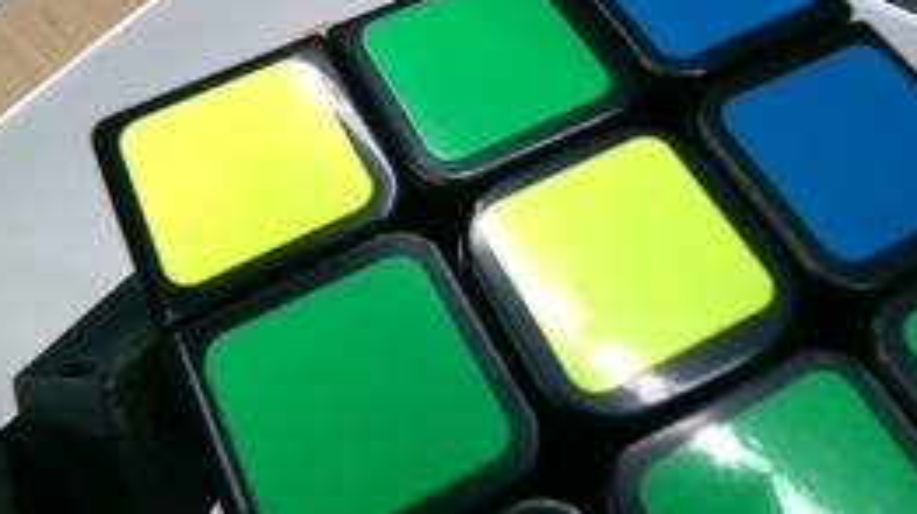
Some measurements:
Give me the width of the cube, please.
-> 2 centimetres
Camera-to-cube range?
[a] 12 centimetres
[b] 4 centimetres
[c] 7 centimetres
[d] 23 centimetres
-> [c] 7 centimetres
